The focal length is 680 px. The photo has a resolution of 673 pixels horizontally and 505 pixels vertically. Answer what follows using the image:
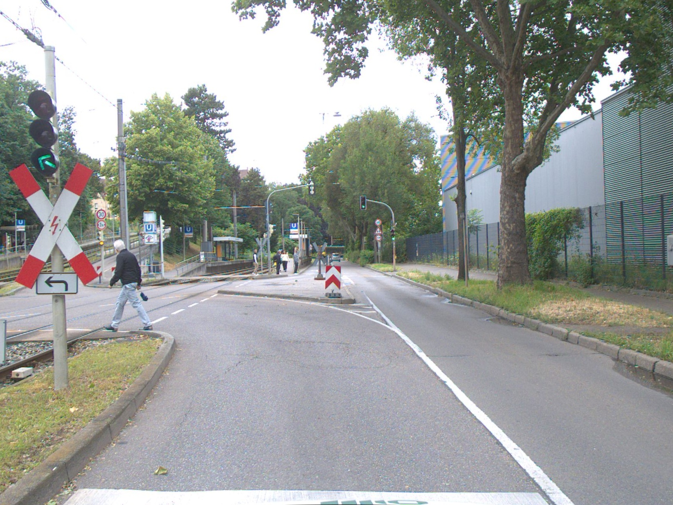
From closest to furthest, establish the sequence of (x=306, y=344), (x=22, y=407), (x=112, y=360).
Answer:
1. (x=22, y=407)
2. (x=112, y=360)
3. (x=306, y=344)

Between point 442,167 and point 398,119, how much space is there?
350 inches

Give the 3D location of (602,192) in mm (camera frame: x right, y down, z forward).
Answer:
(11985, -2575, 30566)

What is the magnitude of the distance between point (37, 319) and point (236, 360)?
34.0 ft

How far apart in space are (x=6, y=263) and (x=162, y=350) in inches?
2272

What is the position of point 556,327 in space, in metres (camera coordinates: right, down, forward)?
(4.36, 1.41, 13.42)

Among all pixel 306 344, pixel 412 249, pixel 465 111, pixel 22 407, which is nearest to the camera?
pixel 22 407

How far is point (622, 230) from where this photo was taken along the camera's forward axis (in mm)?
20858

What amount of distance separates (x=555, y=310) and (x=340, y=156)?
2456 inches

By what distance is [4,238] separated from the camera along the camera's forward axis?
71065 millimetres

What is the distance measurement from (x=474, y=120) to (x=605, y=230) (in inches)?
221

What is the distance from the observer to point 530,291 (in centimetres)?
1811

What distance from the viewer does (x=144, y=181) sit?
57.3 m

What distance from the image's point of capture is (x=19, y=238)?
6598cm

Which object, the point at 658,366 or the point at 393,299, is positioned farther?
the point at 393,299

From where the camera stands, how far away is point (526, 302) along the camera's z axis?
1639 centimetres

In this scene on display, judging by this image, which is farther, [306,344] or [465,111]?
[465,111]

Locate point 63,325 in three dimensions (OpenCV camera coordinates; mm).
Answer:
(-6162, 1575, 15380)

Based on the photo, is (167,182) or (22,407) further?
(167,182)

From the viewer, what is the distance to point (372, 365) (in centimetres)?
946

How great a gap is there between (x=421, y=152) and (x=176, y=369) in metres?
65.9

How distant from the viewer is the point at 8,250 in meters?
60.9

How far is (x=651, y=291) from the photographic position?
18878mm
